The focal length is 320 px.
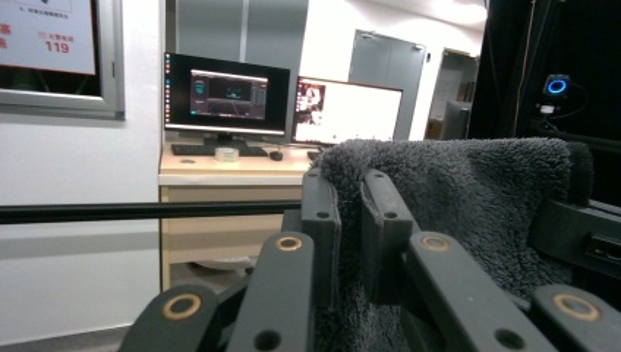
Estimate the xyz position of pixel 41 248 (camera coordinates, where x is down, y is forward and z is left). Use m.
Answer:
(0.249, 1.086, 0.928)

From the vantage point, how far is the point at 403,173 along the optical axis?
12.3cm

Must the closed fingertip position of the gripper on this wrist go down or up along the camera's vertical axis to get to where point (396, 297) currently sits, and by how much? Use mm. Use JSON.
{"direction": "down", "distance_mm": 23}

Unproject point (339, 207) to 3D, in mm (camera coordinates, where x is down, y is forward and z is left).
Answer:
(10, 100, -9)

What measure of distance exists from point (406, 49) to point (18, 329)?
5207 mm

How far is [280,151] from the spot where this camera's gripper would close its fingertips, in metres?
1.458

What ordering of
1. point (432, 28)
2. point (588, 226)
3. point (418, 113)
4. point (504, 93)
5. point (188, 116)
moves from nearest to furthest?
point (588, 226), point (504, 93), point (188, 116), point (432, 28), point (418, 113)

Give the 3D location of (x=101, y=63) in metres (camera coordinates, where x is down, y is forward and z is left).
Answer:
(-0.354, 0.993, 0.659)

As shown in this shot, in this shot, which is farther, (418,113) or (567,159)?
(418,113)

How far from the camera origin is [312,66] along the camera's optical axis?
426.6 cm

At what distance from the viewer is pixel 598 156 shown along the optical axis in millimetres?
1210

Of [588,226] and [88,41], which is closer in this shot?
[588,226]

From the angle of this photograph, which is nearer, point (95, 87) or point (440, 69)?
point (95, 87)

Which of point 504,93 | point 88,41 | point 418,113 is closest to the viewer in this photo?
point 88,41

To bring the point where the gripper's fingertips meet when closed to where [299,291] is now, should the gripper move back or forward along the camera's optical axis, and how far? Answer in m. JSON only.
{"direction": "back", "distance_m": 0.057}

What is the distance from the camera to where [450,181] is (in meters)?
0.134

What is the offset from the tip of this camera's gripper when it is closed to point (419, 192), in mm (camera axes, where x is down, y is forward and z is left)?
(-1, 15, -34)

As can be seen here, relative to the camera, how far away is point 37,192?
40.54 inches

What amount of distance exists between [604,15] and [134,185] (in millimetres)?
1817

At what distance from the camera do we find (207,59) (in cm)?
150.5

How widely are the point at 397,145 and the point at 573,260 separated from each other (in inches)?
3.66

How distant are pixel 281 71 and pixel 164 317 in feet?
5.610

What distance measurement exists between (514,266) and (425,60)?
562.4cm

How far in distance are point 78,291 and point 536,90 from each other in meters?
1.961

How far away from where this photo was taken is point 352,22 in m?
4.318

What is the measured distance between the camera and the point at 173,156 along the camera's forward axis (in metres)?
1.347

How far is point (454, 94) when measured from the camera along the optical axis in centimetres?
567.8
